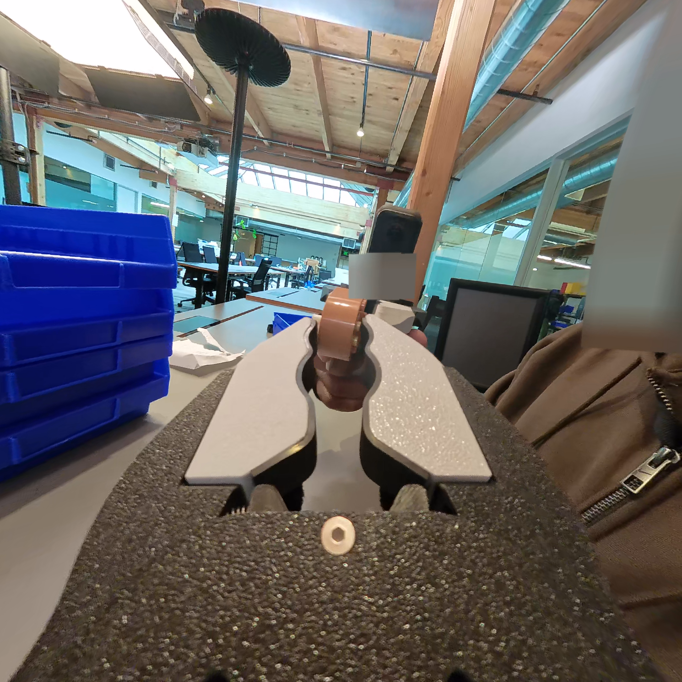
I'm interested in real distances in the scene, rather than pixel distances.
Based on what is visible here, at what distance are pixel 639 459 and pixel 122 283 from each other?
40.6cm

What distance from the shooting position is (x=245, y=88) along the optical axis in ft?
4.351

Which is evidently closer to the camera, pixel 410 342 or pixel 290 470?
pixel 290 470

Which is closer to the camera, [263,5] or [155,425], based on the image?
[155,425]

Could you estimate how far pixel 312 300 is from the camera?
2240 mm

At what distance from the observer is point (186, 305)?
471.2 cm

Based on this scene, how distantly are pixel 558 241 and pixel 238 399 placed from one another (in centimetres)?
559.1

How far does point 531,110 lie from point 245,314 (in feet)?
12.662

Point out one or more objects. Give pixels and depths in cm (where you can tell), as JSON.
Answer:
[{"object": "torn paper bag", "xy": [199, 350]}, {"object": "small brown-orange lego assembly", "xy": [337, 332], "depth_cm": 12.6}, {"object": "black-framed panel", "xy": [491, 332], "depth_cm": 79.5}]

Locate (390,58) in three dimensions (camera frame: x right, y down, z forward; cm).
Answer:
(55.9, -318.4, 322.8)

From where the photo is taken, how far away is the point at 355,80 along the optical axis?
371.3cm

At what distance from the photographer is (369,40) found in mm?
3004

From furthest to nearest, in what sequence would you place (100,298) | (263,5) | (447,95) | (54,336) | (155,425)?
(263,5)
(447,95)
(155,425)
(100,298)
(54,336)

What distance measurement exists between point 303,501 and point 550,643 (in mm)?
256

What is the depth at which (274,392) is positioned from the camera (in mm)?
85

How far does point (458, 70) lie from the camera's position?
1.441 meters

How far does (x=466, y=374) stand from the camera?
0.839 m

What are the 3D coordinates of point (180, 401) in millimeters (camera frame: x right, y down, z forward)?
(-215, 81, 382)
